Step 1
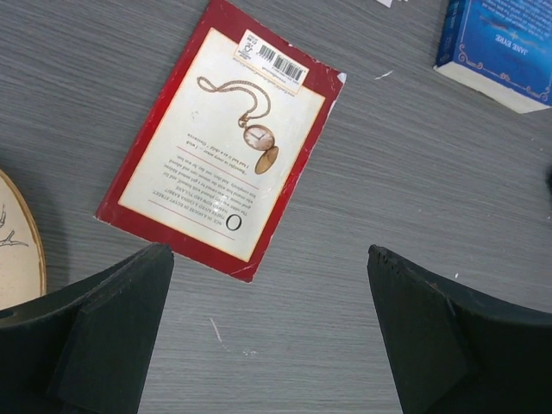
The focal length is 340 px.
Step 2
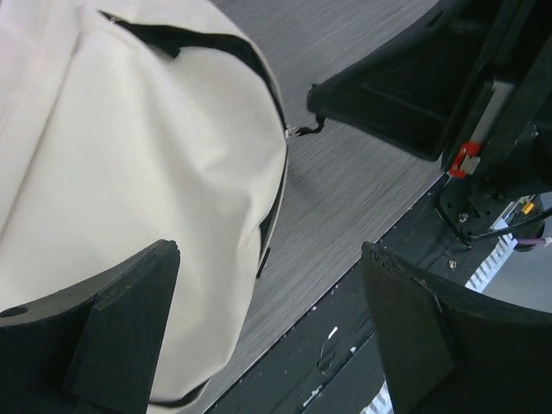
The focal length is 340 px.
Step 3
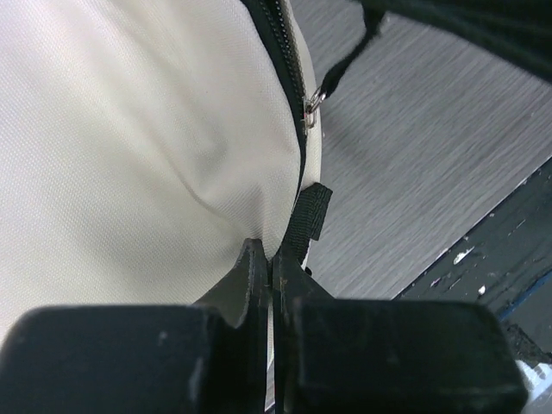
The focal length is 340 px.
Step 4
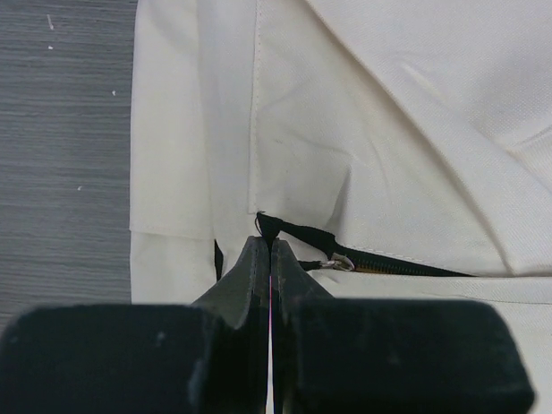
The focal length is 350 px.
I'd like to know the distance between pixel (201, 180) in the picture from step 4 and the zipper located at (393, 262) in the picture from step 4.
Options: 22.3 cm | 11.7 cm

11.7 cm

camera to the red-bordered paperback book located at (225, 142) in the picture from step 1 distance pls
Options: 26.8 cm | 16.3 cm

26.8 cm

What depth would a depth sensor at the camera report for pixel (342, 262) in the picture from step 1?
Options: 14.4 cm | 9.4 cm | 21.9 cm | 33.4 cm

33.4 cm

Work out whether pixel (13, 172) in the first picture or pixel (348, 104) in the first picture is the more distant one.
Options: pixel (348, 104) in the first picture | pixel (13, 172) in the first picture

pixel (348, 104) in the first picture

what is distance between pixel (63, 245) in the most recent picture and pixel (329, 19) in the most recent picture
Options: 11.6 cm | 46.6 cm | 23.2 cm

23.2 cm

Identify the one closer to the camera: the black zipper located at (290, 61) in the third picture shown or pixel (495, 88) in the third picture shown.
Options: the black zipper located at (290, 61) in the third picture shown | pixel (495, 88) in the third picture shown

the black zipper located at (290, 61) in the third picture shown

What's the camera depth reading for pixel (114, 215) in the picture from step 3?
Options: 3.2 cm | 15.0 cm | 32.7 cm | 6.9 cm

15.0 cm

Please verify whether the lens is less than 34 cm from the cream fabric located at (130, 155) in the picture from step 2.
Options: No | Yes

Yes

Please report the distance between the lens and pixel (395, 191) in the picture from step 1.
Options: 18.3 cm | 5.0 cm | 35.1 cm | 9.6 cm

35.1 cm

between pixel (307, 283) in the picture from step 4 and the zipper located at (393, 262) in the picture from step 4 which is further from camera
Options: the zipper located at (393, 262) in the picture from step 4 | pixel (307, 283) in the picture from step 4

the zipper located at (393, 262) in the picture from step 4

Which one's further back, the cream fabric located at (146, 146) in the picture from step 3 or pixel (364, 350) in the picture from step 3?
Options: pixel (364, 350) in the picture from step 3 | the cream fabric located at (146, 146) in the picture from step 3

the cream fabric located at (146, 146) in the picture from step 3

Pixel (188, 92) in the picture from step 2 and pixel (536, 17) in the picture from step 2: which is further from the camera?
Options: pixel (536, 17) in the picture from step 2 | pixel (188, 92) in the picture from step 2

pixel (188, 92) in the picture from step 2

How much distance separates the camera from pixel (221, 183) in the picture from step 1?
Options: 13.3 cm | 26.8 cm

26.8 cm

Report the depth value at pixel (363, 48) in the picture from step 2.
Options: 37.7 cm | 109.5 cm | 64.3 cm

37.7 cm

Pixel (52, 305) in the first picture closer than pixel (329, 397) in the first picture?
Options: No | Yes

Yes

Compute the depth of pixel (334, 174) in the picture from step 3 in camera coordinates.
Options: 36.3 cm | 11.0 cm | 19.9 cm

19.9 cm

